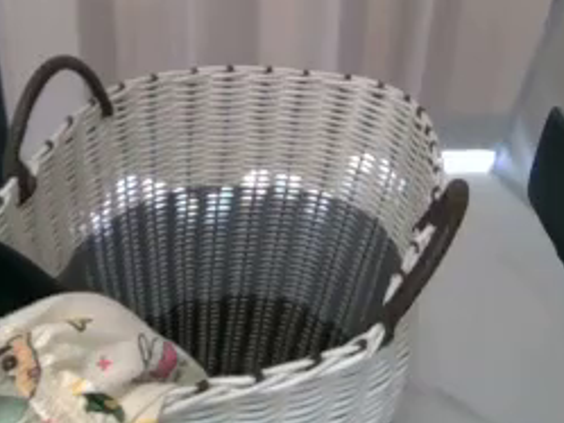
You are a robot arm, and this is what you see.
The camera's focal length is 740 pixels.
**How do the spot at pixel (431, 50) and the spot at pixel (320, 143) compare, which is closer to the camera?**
spot at pixel (320, 143)

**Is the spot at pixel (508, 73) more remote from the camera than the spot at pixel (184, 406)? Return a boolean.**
true

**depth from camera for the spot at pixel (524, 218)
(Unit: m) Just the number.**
1.34

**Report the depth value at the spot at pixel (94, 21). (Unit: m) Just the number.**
1.08

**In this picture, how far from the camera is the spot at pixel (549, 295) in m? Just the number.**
1.20

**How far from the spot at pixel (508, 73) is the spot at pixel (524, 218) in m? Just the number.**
0.29

